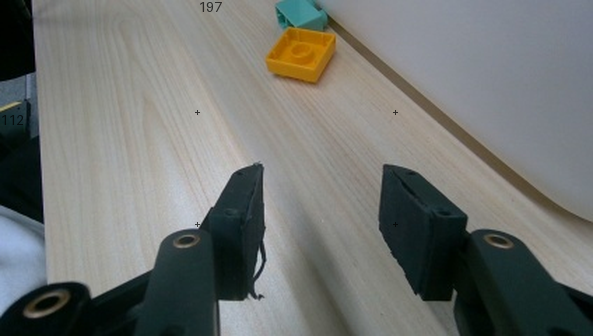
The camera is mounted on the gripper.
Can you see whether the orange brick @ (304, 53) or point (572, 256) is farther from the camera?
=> The orange brick @ (304, 53)
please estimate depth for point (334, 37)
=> ~178mm
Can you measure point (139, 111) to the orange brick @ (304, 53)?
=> ~107mm
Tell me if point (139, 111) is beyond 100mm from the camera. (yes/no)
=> Yes
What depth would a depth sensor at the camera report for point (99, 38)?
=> ~236mm
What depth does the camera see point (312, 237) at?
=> ~130mm
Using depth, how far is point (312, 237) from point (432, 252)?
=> ~73mm
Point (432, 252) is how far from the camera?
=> ~61mm
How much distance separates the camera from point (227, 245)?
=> ~67mm
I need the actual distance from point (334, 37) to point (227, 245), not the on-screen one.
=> ~151mm
